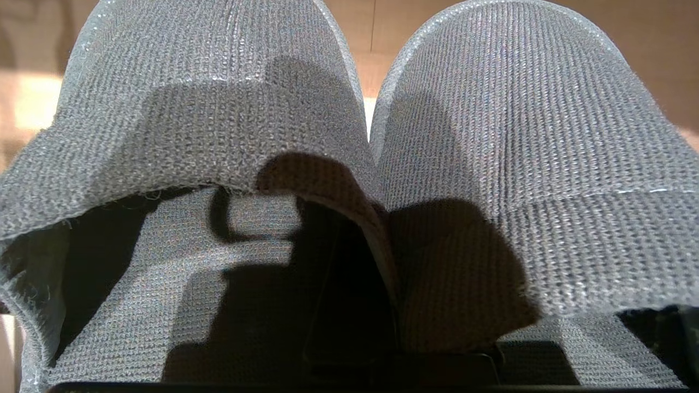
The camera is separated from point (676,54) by 526 mm.
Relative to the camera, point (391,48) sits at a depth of 519 mm.
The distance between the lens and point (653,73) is 528 mm.
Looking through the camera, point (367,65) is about 521 mm away.
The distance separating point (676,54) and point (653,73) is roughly 44 mm.
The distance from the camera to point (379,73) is 519 mm.
